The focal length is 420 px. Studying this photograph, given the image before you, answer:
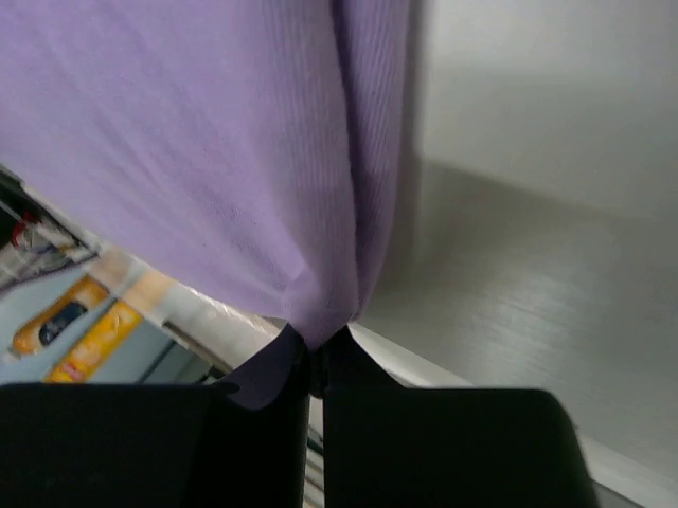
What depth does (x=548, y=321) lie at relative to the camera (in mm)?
82

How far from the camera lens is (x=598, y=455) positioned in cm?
12.2

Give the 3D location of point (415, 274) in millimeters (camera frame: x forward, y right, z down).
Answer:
(97, 18, 3)

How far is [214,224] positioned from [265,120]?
2.47 inches

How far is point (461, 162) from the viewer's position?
62 mm

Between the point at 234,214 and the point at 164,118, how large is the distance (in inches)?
1.18

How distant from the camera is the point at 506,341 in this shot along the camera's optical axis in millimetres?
98

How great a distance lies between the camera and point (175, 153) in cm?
11.3

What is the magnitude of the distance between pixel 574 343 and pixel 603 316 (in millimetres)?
13

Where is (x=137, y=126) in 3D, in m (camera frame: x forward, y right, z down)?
(0.115, -0.057, -0.037)

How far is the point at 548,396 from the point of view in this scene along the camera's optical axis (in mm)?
34

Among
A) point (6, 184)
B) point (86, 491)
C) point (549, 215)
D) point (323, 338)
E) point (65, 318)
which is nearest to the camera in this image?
point (86, 491)

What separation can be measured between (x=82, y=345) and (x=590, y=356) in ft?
3.289

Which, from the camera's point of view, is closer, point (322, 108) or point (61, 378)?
point (322, 108)

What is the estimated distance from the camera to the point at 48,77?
4.96 inches

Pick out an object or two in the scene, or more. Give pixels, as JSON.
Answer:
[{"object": "pinched cloth", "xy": [319, 307]}]

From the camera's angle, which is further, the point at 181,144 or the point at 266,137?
the point at 181,144

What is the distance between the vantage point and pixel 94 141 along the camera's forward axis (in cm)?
14.2
